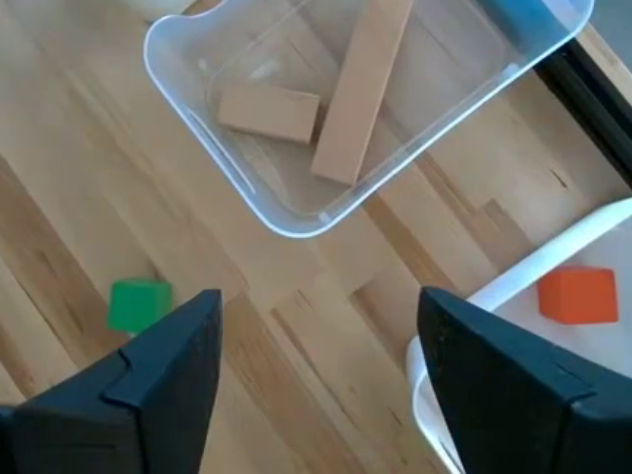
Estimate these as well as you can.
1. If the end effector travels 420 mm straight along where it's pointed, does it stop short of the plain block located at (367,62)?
no
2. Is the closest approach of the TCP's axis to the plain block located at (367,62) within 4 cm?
no
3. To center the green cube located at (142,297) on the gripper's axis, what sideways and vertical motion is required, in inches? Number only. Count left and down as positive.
+3.7, +3.5
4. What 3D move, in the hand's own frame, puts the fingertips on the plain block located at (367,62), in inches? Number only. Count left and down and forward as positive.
-1.7, -1.8, +8.5
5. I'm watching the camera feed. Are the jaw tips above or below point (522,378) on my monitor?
above
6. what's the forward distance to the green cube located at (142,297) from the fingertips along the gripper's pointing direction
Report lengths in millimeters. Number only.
165
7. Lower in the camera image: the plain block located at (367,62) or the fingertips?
the fingertips
